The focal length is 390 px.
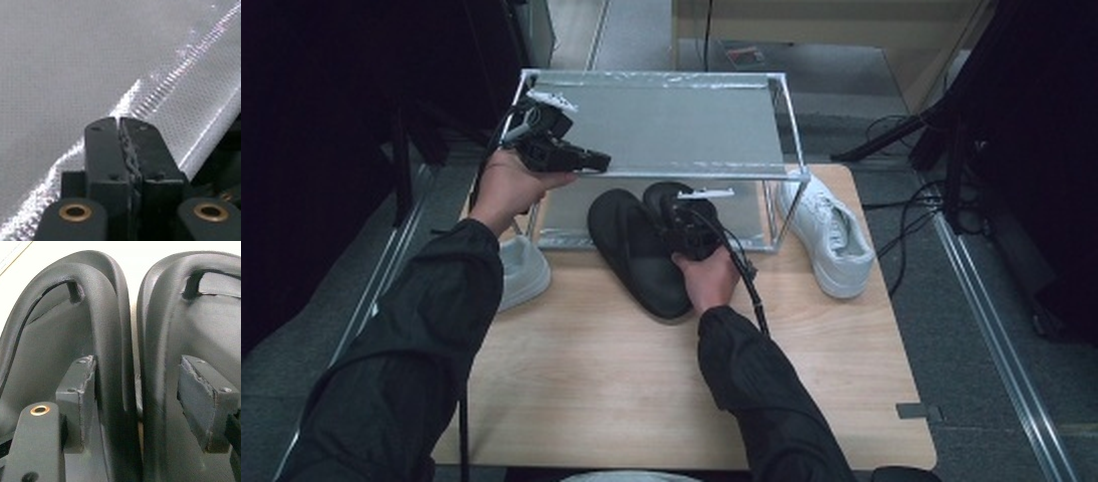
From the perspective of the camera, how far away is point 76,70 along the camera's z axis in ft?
0.59

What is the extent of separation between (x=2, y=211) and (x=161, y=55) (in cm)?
10.7

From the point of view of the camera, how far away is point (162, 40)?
0.20 m

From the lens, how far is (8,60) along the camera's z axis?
0.18 metres

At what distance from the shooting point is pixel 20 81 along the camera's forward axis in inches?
6.75

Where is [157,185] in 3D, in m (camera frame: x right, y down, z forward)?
(0.008, 0.014, 0.084)

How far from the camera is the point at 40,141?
6.28 inches

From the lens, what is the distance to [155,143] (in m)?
0.10

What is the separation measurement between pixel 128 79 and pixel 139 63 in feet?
0.04

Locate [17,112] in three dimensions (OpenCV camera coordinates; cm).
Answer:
(-4.4, -0.3, 16.4)

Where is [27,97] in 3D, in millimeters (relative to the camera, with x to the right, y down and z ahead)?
(-41, -10, 168)

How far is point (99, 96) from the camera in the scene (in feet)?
0.58

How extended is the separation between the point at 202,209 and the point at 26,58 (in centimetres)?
12.5

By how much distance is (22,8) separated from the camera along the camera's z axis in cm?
19.2

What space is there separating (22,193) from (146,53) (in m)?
0.09

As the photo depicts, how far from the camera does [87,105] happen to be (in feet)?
0.57

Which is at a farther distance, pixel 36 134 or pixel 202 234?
pixel 36 134
